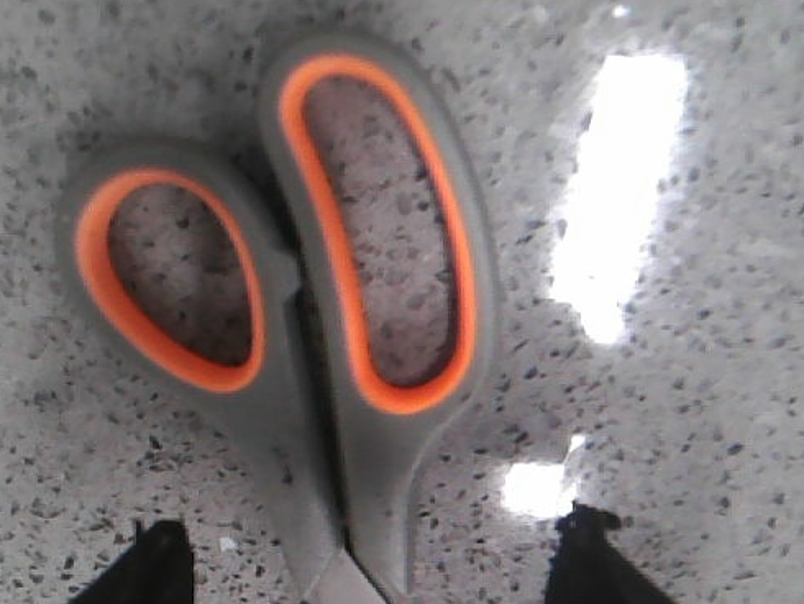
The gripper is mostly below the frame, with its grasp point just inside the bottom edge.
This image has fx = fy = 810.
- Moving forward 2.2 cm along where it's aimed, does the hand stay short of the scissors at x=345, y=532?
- Yes.
